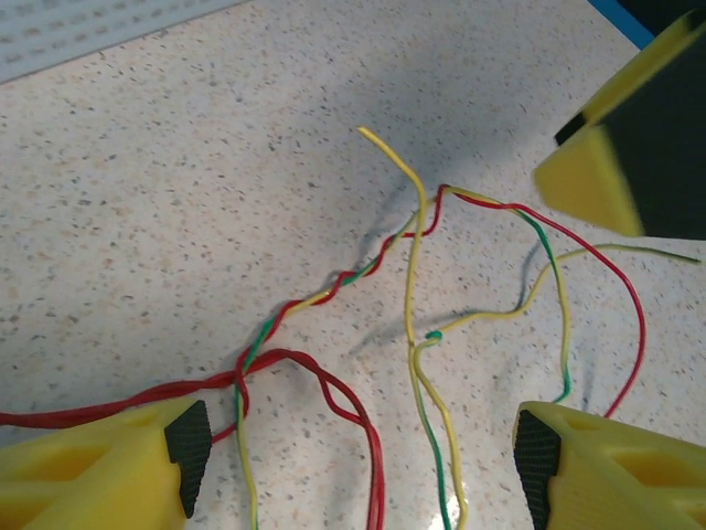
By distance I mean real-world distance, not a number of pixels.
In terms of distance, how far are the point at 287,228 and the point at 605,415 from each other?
20.3 centimetres

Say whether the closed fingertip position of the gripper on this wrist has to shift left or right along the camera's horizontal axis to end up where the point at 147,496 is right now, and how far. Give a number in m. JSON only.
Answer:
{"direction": "left", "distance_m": 0.035}

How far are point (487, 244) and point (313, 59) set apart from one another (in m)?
0.16

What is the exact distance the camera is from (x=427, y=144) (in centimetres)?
28.1

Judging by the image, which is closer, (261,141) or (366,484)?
(366,484)

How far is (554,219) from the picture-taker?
0.29 m

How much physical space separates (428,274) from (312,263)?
6.6cm

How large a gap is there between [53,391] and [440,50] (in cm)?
32.3

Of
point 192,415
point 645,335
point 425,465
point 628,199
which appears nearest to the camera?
point 192,415

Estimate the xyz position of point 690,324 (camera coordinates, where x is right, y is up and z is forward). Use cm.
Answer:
(22.8, -4.0, 28.7)

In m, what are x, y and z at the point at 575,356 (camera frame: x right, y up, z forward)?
(0.129, -0.053, 0.248)

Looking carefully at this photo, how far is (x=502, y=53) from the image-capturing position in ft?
1.14

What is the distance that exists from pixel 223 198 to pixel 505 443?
0.19 metres

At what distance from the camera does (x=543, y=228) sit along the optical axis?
11.12 inches

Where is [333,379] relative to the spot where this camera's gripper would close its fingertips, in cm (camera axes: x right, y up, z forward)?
(-1.0, -1.9, 10.6)

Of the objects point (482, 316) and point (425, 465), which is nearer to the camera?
point (425, 465)

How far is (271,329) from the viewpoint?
20.0cm

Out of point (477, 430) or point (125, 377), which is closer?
point (125, 377)

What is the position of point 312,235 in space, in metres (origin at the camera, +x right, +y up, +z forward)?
(-0.021, 0.015, 0.229)

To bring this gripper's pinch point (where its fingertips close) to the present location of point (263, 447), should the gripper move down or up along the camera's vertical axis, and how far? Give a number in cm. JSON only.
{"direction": "down", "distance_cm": 4.3}

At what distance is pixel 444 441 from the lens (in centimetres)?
20.5

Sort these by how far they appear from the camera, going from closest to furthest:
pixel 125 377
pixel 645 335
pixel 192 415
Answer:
pixel 192 415 → pixel 125 377 → pixel 645 335

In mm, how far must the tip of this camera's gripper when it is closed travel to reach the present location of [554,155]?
104

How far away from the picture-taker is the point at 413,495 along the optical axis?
0.628 ft

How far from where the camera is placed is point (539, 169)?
0.14 metres

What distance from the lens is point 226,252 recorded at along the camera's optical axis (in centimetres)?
21.1

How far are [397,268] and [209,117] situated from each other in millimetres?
134
